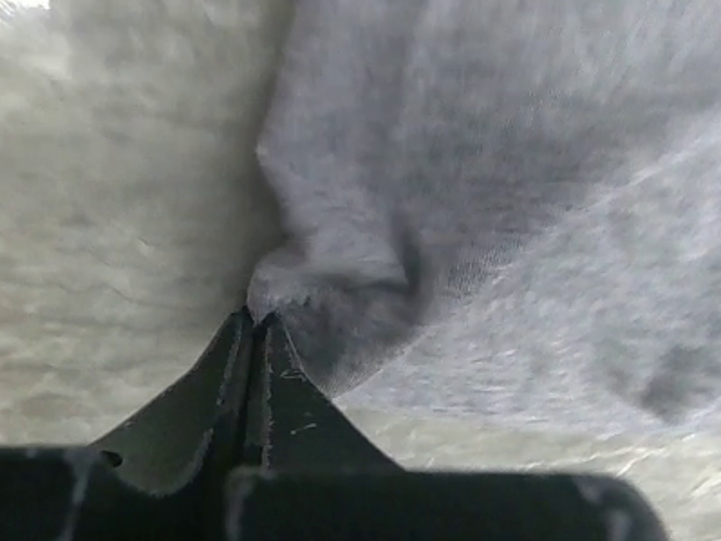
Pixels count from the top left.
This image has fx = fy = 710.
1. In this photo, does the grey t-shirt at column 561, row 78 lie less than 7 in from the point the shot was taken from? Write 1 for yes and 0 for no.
1
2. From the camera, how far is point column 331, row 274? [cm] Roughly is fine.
Close to 15 cm.
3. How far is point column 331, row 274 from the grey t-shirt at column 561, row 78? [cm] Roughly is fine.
roughly 6 cm
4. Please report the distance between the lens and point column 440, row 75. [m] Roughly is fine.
The camera is 0.13 m from point column 440, row 75.
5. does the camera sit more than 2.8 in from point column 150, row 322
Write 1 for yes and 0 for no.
1
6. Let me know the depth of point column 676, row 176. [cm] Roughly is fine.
15 cm, roughly.
